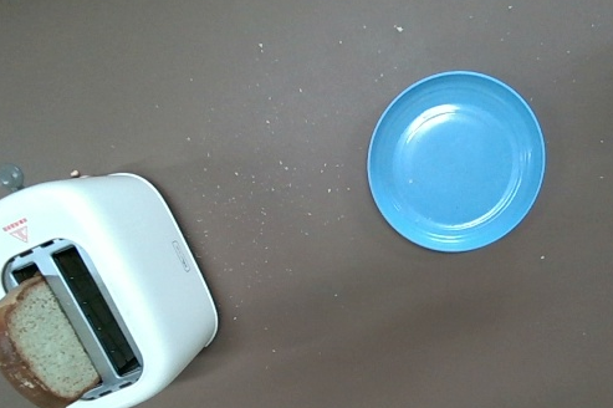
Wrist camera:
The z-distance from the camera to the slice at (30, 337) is 38.9 centimetres.
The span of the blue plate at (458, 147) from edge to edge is 19.6 centimetres.
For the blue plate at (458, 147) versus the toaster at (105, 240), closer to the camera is the toaster.
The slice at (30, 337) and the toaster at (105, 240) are 9.9 centimetres apart.
